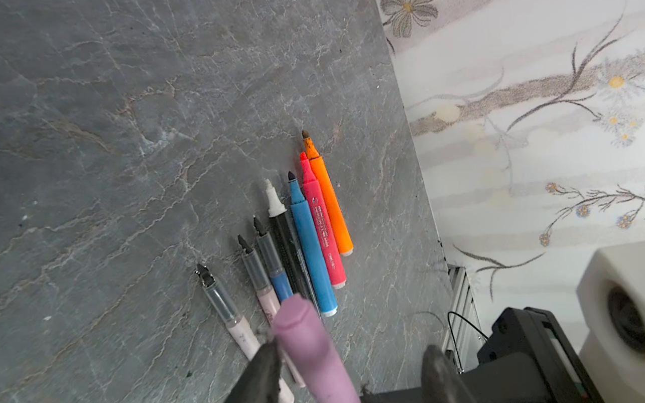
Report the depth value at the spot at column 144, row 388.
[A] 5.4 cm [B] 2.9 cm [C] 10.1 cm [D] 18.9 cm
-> [D]
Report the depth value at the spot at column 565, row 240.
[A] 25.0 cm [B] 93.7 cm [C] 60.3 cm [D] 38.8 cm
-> [C]
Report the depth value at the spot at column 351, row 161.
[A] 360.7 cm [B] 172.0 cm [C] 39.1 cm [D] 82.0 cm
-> [C]
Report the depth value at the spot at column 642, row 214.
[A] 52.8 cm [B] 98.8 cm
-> [A]
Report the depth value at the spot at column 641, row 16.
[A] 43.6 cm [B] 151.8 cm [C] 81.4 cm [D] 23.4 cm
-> [A]
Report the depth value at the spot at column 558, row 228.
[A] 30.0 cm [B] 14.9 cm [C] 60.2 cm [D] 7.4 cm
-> [C]
